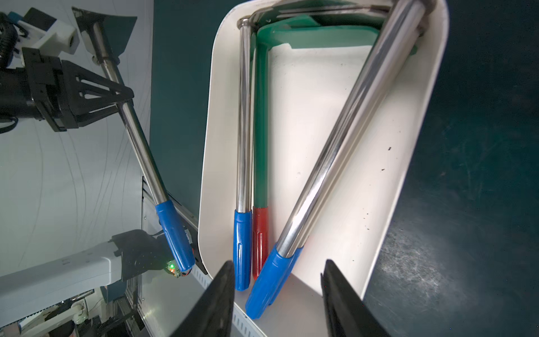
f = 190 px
If the hand sits mid-frame, which side of it, left or right, has less room to spare because of the box at column 396, row 140? -> right
If this photo were printed on thin paper, held up to a light and viewed from the back, on which side would the box at column 396, row 140 be: right or left? -> left
